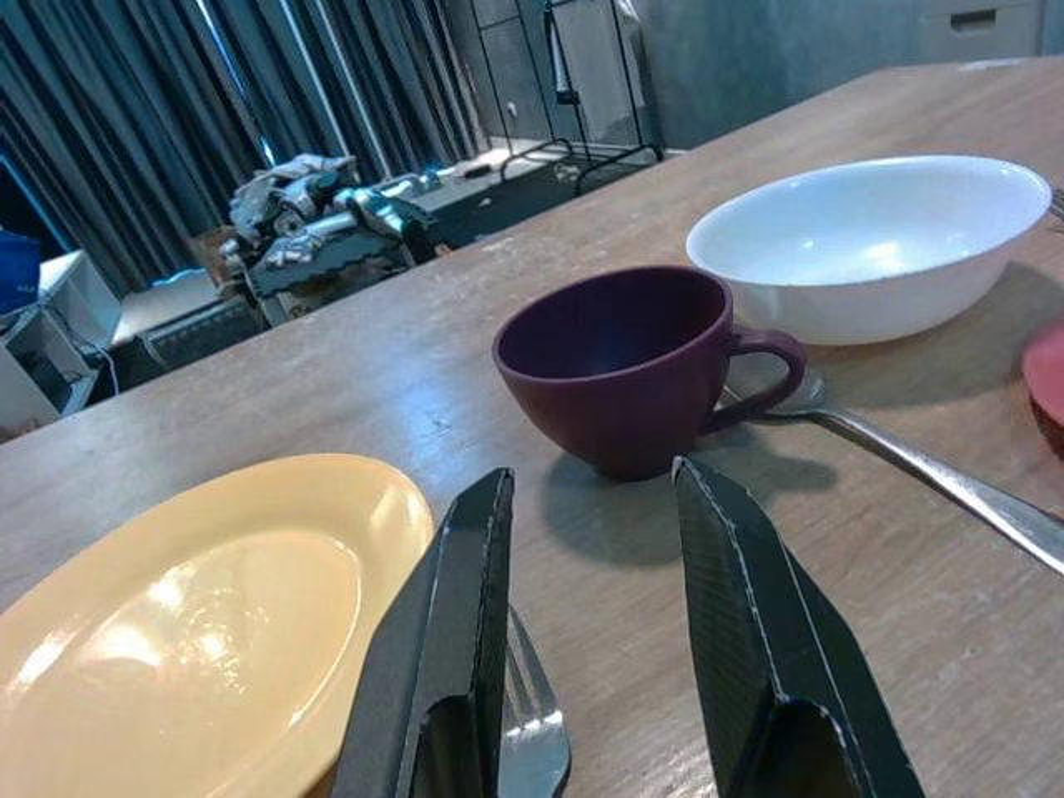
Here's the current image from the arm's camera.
The nearer to the camera, of the white bowl and the dark cup, is the dark cup.
